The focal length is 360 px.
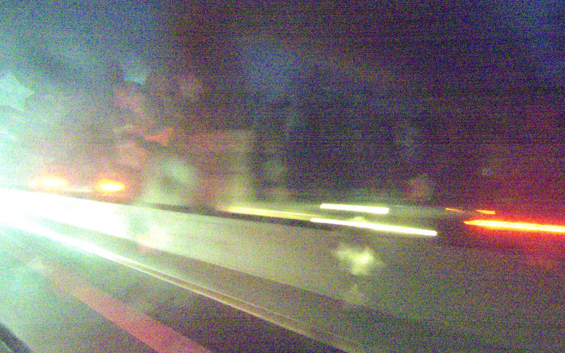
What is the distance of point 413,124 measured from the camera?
129ft

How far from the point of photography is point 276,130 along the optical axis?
168ft

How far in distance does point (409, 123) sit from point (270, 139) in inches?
770

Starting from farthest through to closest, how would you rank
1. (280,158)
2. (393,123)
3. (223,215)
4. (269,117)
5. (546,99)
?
1. (280,158)
2. (269,117)
3. (393,123)
4. (546,99)
5. (223,215)

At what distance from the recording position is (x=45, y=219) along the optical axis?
9.69 meters

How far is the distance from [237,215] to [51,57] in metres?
16.6

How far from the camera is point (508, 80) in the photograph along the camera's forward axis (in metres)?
16.4

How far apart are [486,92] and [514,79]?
1.83 m

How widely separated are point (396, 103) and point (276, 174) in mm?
20371

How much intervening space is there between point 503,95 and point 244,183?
3738 centimetres

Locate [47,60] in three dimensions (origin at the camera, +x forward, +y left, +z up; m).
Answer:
(1.11, 0.71, 0.35)

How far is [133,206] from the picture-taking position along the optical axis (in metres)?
8.58

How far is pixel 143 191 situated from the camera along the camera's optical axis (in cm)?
6312

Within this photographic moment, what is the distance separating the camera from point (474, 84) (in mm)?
16761

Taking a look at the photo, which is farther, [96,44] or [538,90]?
[538,90]

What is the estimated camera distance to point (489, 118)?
772 inches

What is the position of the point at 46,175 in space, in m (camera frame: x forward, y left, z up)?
(71.70, 45.74, 0.19)

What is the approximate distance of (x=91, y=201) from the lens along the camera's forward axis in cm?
768

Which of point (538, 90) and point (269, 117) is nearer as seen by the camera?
point (538, 90)

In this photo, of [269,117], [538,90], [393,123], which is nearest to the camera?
[538,90]

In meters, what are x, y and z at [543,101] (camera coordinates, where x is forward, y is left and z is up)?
(20.58, -15.55, 4.34)

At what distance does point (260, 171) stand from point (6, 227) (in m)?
43.0

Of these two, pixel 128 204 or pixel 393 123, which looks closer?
pixel 128 204
